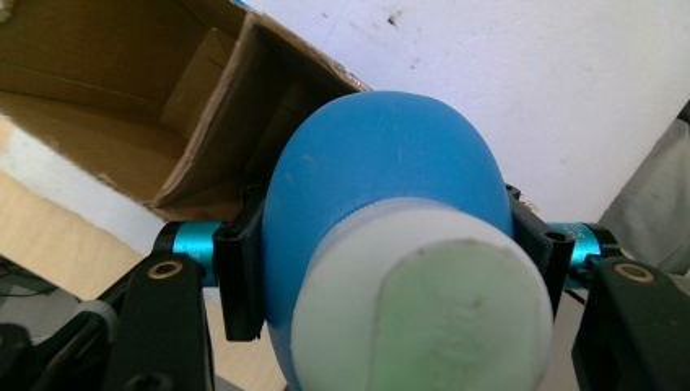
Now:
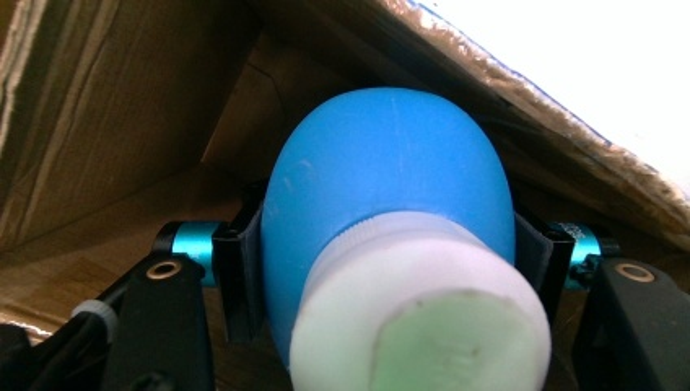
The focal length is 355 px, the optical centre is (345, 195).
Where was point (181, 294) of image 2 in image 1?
on the gripper
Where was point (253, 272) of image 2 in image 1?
on the gripper
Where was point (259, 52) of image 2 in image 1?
[288, 99]
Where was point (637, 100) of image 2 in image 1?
[557, 136]
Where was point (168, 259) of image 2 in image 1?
on the gripper
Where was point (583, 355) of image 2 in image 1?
on the gripper
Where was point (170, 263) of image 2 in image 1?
on the gripper
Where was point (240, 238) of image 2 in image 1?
on the gripper
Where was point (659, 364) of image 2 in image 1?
on the gripper
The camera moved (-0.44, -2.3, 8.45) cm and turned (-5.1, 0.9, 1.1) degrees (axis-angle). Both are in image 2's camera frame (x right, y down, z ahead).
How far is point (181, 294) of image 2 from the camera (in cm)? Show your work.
Same point in image 1: it moves with the camera, so can't triangulate
Depth ≈ 6.9 cm
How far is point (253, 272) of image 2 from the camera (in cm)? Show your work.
Same point in image 1: it moves with the camera, so can't triangulate
Depth ≈ 9.0 cm
